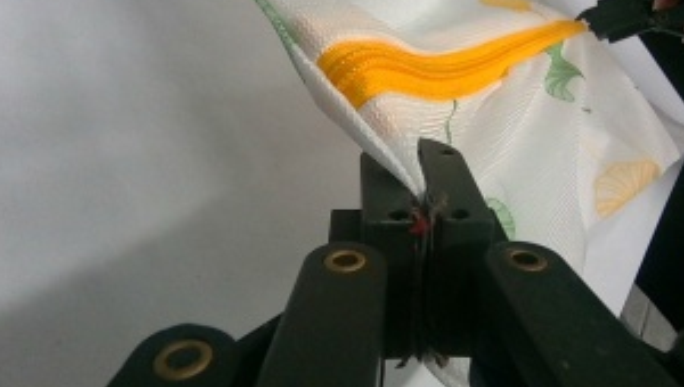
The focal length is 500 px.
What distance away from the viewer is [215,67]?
144mm

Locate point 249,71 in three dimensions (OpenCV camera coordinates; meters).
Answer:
(-0.028, -0.038, 0.151)

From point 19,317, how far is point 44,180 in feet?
0.091

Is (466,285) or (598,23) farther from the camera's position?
(598,23)

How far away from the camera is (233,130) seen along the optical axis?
0.460ft

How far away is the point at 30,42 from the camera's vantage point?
0.370 feet

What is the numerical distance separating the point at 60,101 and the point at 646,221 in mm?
351

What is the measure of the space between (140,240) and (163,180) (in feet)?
0.053

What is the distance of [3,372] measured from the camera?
8.9cm

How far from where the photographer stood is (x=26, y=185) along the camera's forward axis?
102 mm

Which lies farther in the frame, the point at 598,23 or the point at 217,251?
the point at 598,23

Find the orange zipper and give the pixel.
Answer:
[436,69]

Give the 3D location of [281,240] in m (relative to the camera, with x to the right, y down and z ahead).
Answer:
(-0.017, 0.013, 0.139)

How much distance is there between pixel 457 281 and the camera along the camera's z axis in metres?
0.079

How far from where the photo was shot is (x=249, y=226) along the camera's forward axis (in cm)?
13.4

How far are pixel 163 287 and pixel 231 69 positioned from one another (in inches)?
2.71

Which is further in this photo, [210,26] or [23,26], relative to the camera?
[210,26]

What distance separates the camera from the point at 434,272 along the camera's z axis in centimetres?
7.9
